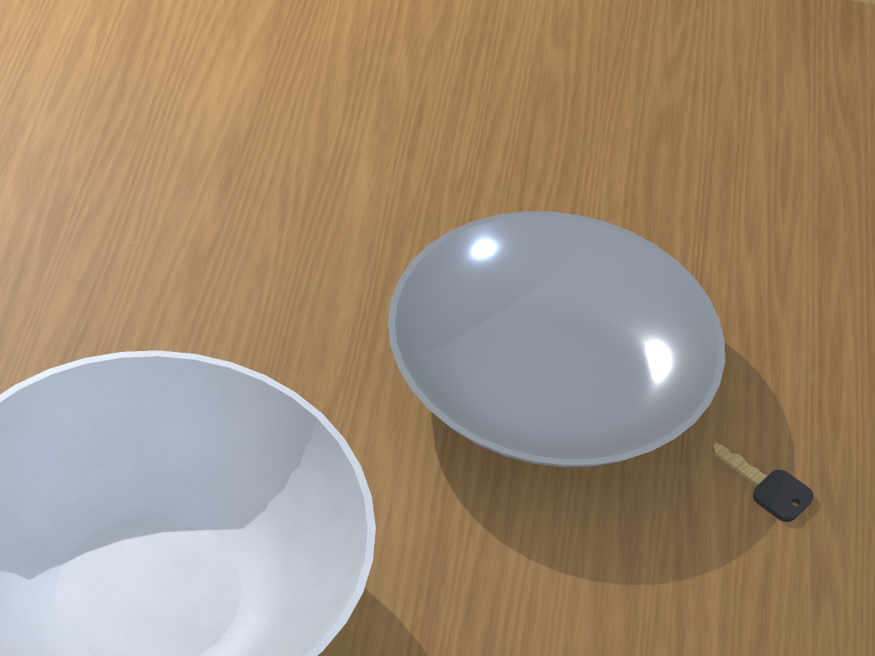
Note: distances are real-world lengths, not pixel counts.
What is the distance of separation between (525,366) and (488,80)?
0.187 meters

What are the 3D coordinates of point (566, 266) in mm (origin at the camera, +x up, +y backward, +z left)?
(27, -903, -57)

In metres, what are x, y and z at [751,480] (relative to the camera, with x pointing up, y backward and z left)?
(-0.063, -0.847, -0.129)

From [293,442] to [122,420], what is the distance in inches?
2.73

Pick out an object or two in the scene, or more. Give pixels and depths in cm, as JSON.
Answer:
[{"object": "bowl", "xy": [556, 338], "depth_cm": 88.6}]

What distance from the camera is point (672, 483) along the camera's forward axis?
0.844 m

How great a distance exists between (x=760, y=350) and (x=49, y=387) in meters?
0.309

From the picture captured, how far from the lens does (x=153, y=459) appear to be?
0.812 meters

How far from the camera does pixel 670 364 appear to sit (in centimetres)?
87.3

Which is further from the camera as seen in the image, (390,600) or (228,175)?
(228,175)

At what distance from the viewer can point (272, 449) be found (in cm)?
80.4

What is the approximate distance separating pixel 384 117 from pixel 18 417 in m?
0.268

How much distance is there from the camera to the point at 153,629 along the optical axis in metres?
0.771

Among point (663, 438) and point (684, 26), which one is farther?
point (684, 26)

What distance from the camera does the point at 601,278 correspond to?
0.901m

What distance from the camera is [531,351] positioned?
2.888 ft

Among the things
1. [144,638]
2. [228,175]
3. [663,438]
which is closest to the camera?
[144,638]

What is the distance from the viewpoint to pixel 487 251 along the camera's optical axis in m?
0.897
